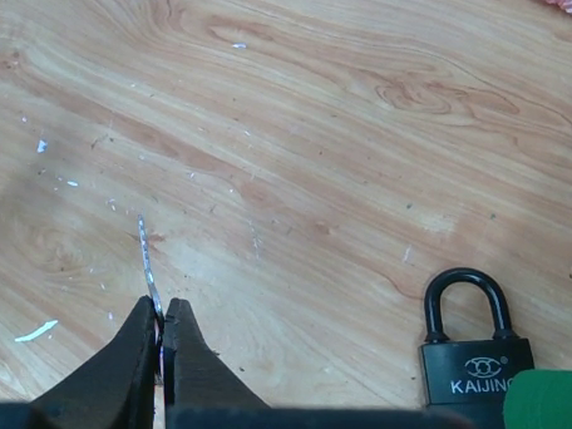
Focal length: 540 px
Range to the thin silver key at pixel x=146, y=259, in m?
0.346 metres
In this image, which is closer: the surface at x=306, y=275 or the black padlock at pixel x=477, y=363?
the black padlock at pixel x=477, y=363
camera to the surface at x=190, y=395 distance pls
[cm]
7.7 centimetres
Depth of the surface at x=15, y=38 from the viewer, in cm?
40.5 centimetres
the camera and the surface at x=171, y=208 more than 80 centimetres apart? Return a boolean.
false
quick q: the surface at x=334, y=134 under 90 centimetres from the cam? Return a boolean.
true
